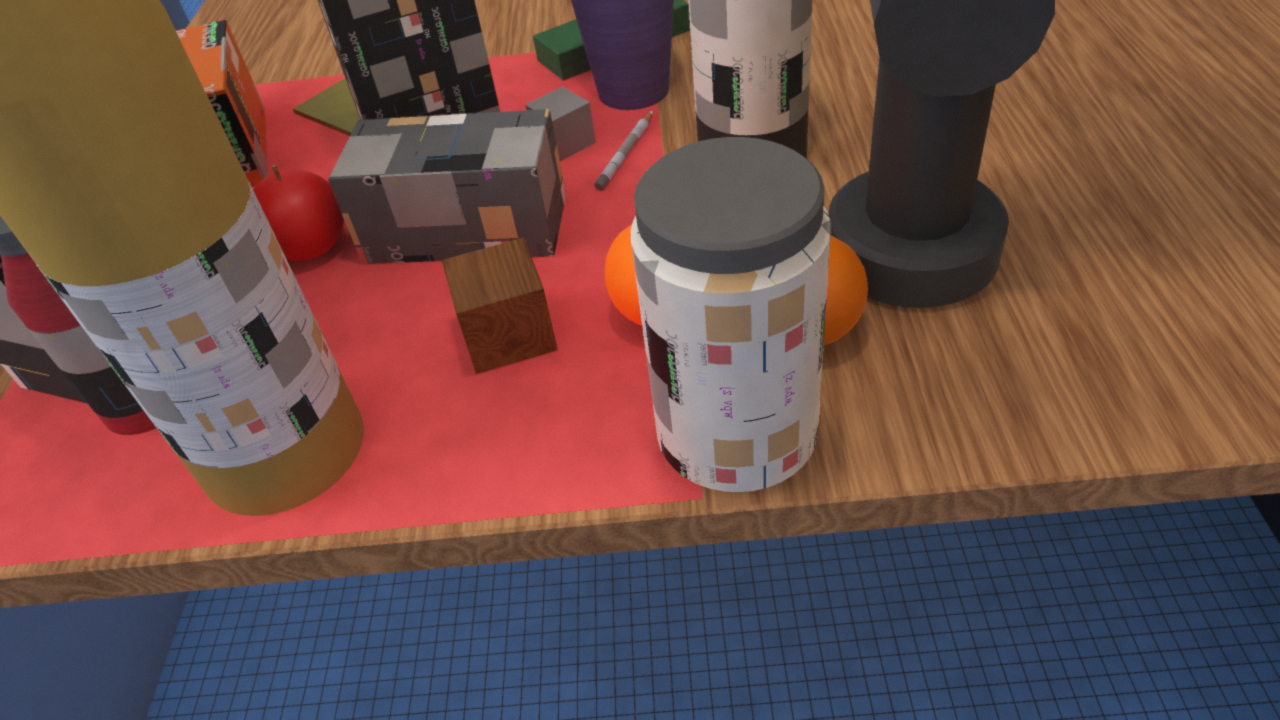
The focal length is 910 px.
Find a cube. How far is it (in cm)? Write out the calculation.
Position in the image: (568, 120)
Edge pixels: (550, 92), (580, 149)
Apparent size = √((580 − 550)² + (149 − 92)²) = 64 px
Actual size ≈ 4.5 cm
Distance = focal length × actual size ÷ apparent size = 910 × 4.5 ÷ 64 = 64.0 cm
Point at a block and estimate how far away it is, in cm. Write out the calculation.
Position in the image: (500, 305)
Edge pixels: (484, 248), (517, 361)
Apparent size = √((517 − 484)² + (361 − 248)²) = 118 px
Actual size ≈ 6.7 cm
Distance = focal length × actual size ÷ apparent size = 910 × 6.7 ÷ 118 = 51.7 cm
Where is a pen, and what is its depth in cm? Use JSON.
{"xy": [622, 153], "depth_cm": 65.1}
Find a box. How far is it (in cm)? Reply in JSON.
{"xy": [450, 185], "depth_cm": 55.2}
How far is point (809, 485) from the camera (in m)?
0.444
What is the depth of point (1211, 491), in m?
0.444
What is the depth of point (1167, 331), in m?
0.491
